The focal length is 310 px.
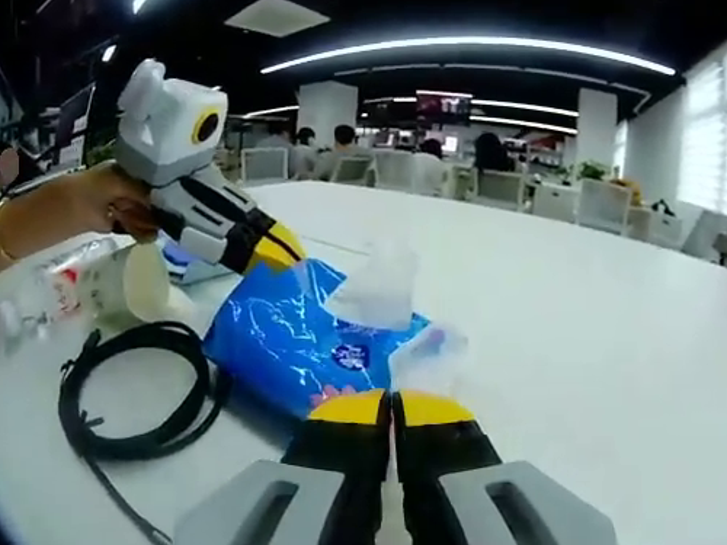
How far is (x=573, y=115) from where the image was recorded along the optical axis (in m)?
3.70

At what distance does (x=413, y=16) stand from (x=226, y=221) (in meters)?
4.05

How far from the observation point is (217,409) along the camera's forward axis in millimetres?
153

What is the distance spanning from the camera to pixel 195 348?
0.20 m

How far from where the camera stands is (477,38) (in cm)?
291.2

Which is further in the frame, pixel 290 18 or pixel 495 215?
pixel 290 18

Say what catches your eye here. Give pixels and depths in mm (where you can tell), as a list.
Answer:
- pack (292, 336): 163 mm
- coiled black cable (133, 394)
- clear plastic bottle (74, 285)

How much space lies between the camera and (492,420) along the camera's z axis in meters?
0.16

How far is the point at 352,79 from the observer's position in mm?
4658

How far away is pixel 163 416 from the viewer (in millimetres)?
143

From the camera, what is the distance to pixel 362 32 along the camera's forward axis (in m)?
3.27

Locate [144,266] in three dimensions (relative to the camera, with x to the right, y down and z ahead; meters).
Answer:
(-0.191, -0.002, 0.219)

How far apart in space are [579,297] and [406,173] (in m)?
2.49

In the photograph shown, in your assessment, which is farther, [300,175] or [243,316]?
[300,175]

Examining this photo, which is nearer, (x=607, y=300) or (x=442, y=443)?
(x=442, y=443)

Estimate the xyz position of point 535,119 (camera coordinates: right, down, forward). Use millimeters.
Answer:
(2866, -2543, 4112)

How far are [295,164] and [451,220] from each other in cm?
272.4

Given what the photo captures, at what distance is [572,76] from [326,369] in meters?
5.36
